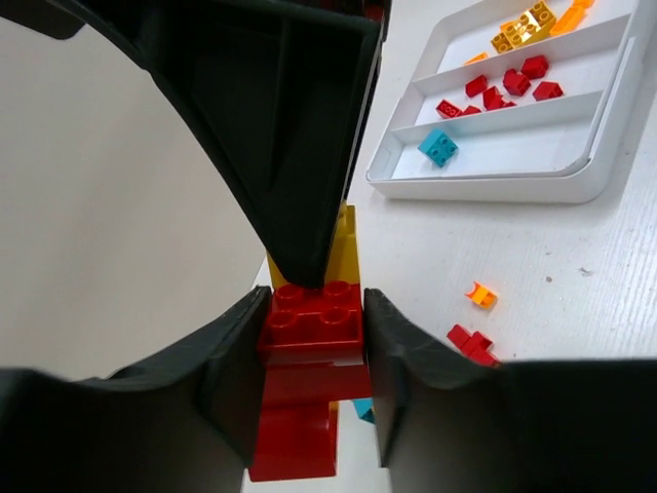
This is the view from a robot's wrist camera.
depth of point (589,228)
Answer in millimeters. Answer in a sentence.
Looking through the camera, point (589,228) is about 330 millimeters away.
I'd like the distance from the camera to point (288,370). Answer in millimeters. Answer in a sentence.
The camera sees point (288,370) at a depth of 120 millimeters.
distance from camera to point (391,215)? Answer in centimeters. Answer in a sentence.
Relative to the camera, point (391,215) sits at a depth of 52 centimeters.
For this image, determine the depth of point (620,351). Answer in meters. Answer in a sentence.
From the viewpoint of this photo, point (620,351) is 0.28 meters away.
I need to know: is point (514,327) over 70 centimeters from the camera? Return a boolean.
False
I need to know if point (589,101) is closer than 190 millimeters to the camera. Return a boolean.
False
